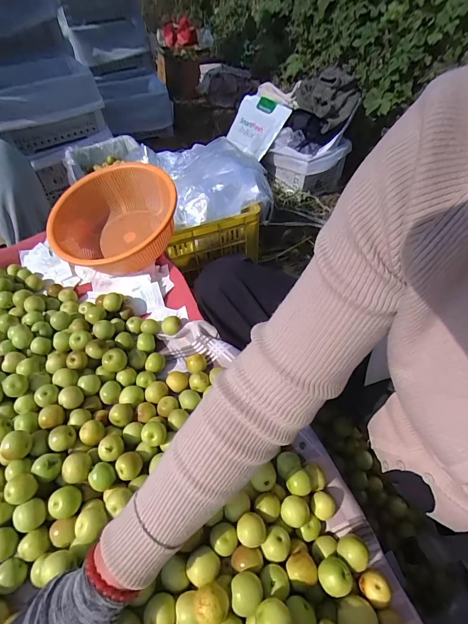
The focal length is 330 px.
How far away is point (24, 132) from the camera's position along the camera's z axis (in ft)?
4.964

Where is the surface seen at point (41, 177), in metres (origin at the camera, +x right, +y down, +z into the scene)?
(-0.937, -0.657, 1.625)

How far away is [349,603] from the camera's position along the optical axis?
33.0 cm

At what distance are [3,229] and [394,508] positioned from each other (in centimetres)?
118.2

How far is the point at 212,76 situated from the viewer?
2037mm

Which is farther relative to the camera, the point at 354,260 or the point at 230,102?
the point at 230,102

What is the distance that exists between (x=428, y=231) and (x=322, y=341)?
100 mm

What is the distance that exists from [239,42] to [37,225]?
1807 millimetres

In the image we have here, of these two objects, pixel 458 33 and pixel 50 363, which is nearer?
pixel 50 363

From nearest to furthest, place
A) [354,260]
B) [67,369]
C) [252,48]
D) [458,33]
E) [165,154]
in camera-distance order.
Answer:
1. [354,260]
2. [67,369]
3. [165,154]
4. [458,33]
5. [252,48]

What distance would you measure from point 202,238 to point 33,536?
79.8cm

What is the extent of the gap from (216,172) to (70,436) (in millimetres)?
860

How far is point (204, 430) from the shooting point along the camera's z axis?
293 mm

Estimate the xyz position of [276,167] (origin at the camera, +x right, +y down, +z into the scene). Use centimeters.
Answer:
(20.5, -69.9, 160.6)

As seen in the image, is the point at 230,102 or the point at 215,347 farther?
the point at 230,102

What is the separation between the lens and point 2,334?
1.913 feet

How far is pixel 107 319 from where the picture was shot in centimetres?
60.8

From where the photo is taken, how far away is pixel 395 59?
4.850 ft

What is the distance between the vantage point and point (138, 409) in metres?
0.498

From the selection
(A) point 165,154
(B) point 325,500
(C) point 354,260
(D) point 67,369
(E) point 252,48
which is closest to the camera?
(C) point 354,260

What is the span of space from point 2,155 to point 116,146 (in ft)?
2.686

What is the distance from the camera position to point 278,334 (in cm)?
27.2

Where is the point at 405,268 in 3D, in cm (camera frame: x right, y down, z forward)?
(9.7, -2.5, 18.8)
